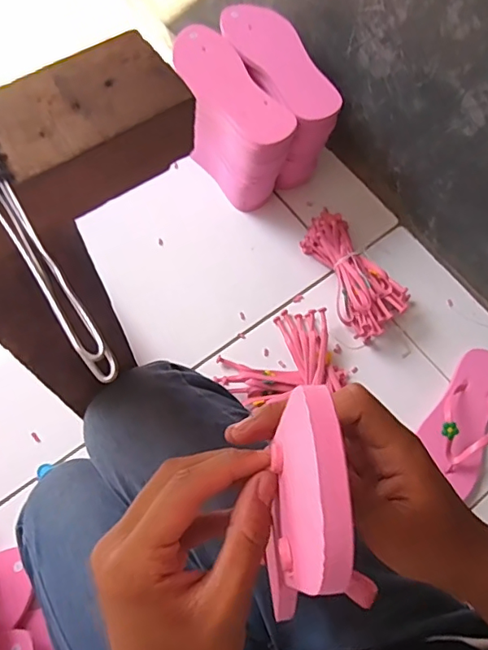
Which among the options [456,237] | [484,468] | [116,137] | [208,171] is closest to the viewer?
[116,137]

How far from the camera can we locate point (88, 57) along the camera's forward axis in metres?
0.240

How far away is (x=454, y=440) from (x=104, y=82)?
0.652 metres

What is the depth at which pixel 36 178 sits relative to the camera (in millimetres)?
216

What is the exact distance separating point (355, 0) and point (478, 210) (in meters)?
0.333

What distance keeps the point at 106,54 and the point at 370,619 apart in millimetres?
414

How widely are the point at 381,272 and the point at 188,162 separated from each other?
40.0cm

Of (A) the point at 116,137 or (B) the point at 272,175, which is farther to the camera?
(B) the point at 272,175

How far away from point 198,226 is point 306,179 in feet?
0.668

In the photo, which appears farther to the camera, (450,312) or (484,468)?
(450,312)

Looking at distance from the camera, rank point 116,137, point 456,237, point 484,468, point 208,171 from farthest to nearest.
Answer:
point 208,171, point 456,237, point 484,468, point 116,137

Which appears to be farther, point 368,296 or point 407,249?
point 407,249

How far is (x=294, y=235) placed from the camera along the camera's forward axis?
85.4 cm

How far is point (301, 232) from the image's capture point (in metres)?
0.856

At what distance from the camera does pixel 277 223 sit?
0.869 m

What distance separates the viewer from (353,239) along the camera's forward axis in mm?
870

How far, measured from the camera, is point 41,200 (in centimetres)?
22.6

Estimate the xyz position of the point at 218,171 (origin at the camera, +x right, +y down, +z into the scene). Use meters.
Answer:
(-0.042, -0.255, 0.840)

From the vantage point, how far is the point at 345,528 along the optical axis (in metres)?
0.163

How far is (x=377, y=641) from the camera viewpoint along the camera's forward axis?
381mm

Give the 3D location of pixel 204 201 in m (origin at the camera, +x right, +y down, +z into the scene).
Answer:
(-0.068, -0.214, 0.880)

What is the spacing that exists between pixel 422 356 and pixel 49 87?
0.678 meters

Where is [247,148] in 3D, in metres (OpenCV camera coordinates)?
(0.005, -0.243, 0.698)
